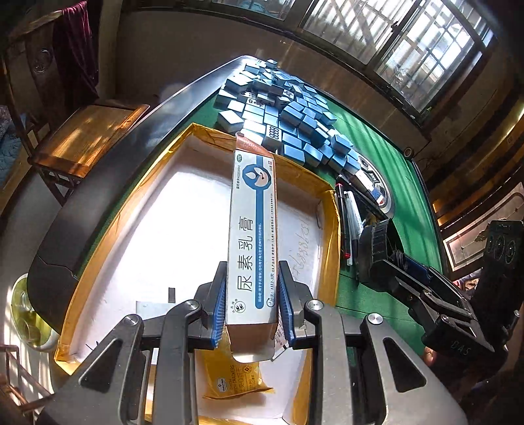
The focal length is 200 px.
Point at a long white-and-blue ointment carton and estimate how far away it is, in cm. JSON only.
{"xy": [252, 306], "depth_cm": 9.3}
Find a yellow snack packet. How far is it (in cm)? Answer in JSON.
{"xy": [230, 378], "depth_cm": 12.8}
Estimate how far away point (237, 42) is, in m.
0.979
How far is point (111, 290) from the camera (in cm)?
15.0
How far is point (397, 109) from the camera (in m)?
1.062
